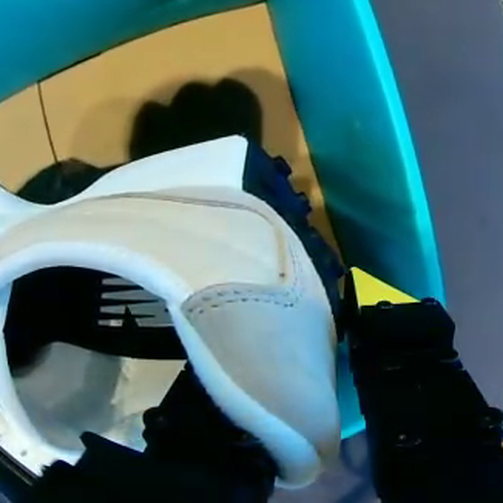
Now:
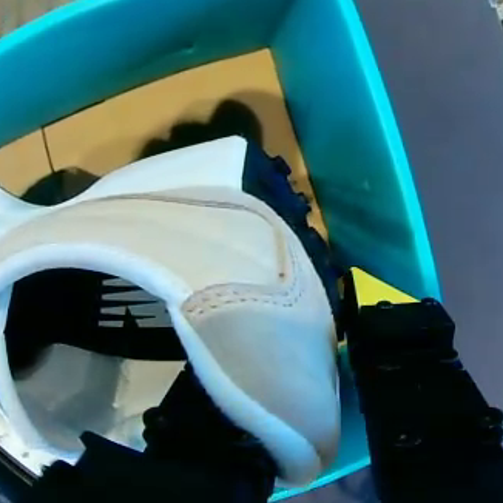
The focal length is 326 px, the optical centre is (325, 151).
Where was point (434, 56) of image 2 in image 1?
[430, 18]
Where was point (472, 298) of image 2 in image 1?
[469, 266]
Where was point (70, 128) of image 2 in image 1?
[66, 85]
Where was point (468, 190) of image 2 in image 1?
[464, 153]
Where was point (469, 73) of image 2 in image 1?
[466, 37]
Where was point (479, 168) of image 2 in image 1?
[475, 132]
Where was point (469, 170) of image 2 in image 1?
[466, 133]
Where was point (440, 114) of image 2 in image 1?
[436, 75]
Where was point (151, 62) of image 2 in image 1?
[148, 11]
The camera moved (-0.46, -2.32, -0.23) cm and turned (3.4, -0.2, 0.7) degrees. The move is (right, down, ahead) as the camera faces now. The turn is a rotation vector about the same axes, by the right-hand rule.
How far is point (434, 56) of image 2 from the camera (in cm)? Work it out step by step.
Same point in image 1: (430, 18)
Lens distortion: too large to triangulate
Depth by eye ≈ 33.2 cm
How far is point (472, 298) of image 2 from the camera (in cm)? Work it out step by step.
Same point in image 1: (469, 266)
Lens distortion: too large to triangulate
Depth by eye ≈ 33.7 cm
